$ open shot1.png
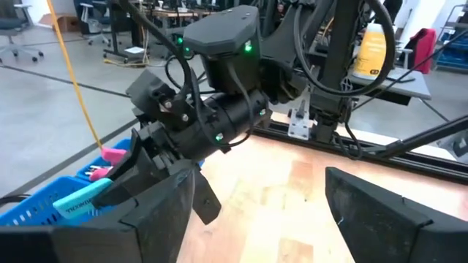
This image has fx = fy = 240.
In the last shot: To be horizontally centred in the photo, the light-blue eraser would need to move right.
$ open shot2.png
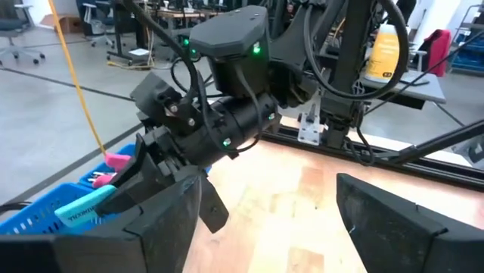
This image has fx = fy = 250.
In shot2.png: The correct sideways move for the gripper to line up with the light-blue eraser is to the left.
